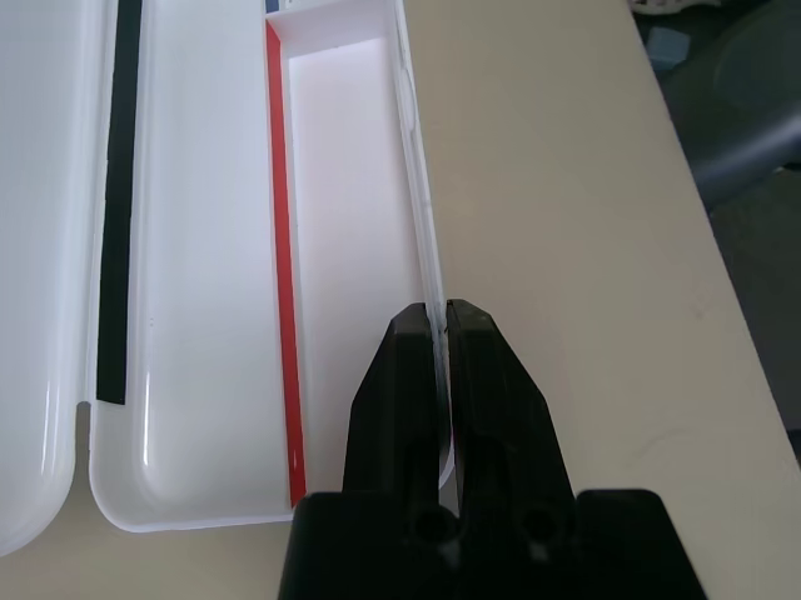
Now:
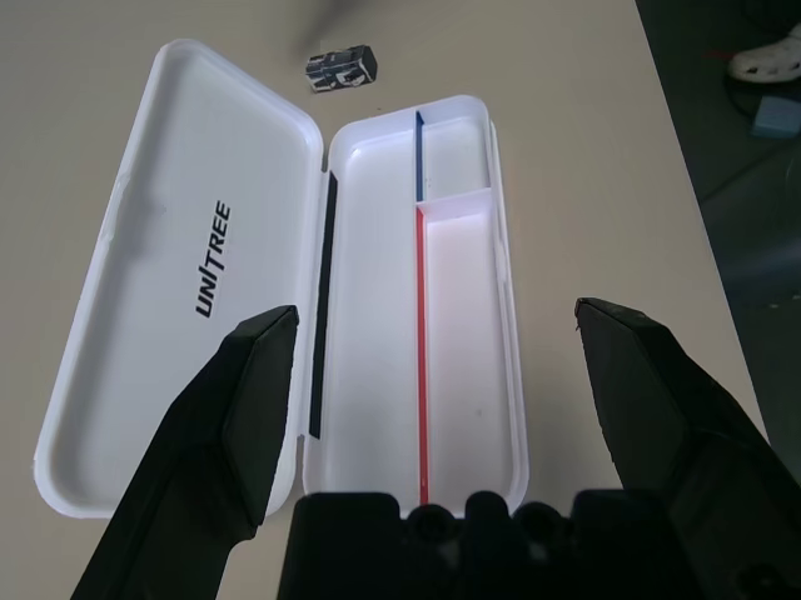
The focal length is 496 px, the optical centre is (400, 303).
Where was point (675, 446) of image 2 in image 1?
on the gripper
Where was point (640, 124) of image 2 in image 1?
out of view
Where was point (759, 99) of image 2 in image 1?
[648, 28]
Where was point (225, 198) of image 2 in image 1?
out of view
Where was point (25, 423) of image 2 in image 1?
out of view
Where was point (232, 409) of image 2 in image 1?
on the gripper
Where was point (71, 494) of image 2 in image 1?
out of view
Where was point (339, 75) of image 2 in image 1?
out of view
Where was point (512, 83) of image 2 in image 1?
out of view
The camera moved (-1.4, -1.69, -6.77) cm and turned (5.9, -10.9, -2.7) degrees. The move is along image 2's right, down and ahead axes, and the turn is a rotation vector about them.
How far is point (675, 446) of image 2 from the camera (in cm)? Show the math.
Same point in image 1: it moves with the camera, so can't triangulate
Estimated depth ~ 7.8 cm
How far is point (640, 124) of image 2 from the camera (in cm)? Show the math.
Same point in image 1: out of view, so can't triangulate
Estimated depth ~ 23.5 cm
